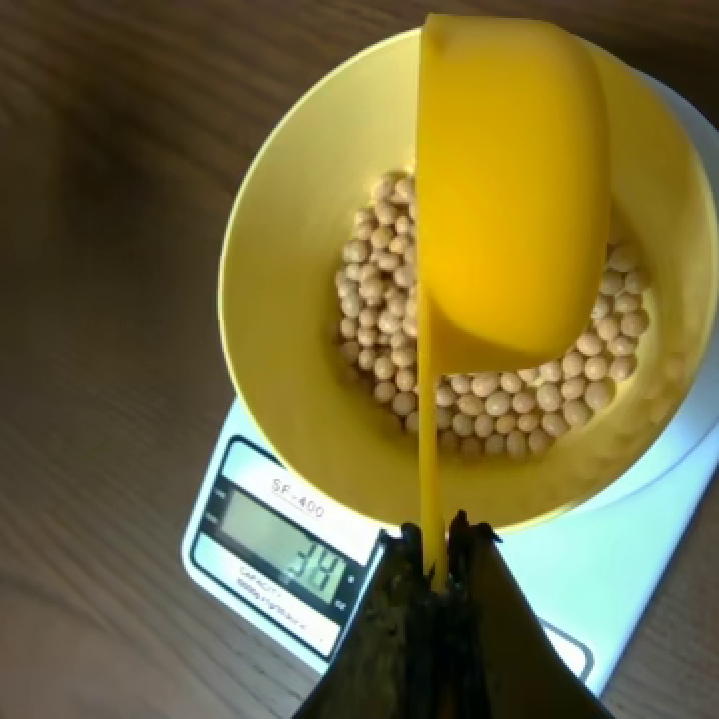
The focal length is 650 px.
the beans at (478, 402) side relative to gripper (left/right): Right
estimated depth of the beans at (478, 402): 0.18 meters
